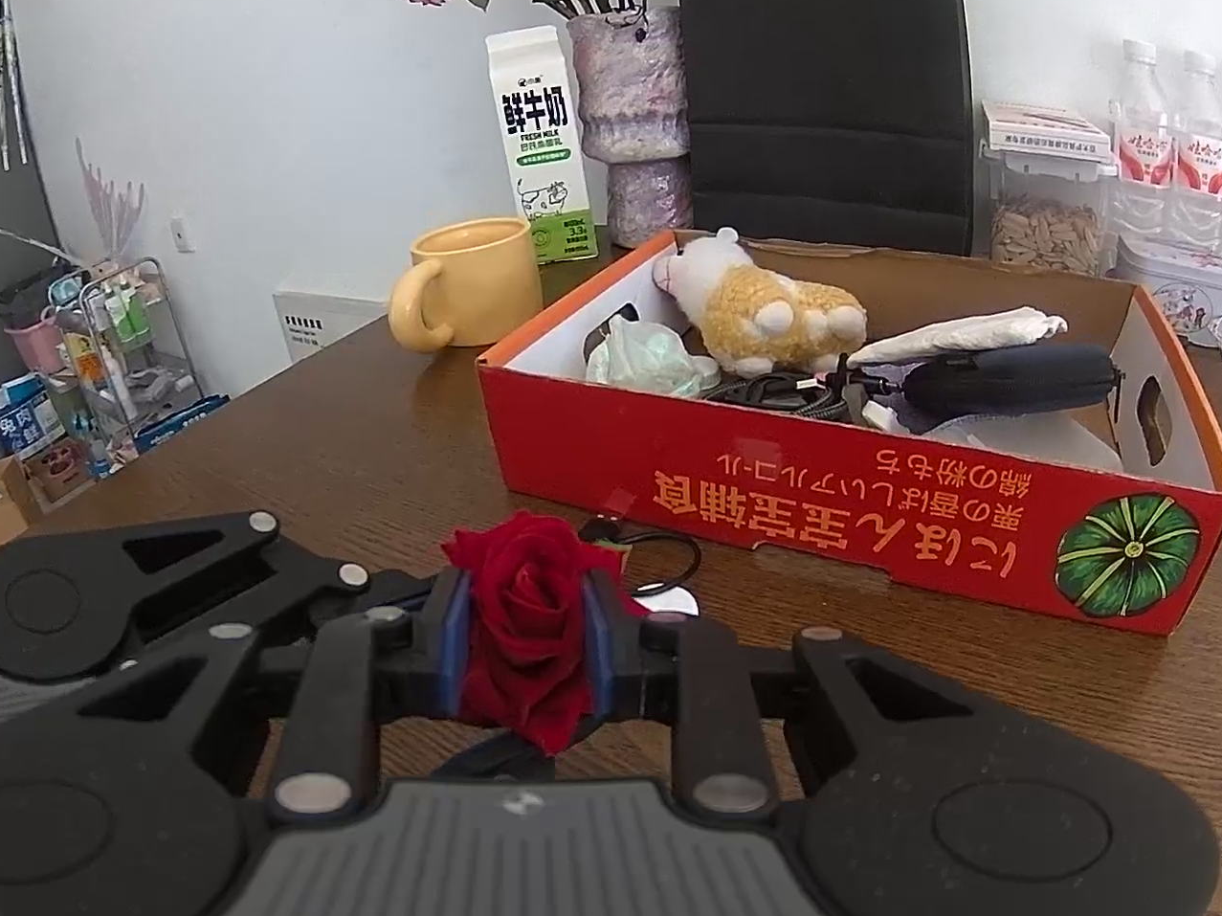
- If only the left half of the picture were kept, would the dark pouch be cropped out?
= yes
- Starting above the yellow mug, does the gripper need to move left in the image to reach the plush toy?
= no
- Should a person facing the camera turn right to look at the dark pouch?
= no
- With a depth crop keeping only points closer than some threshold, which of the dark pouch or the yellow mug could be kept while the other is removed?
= the dark pouch
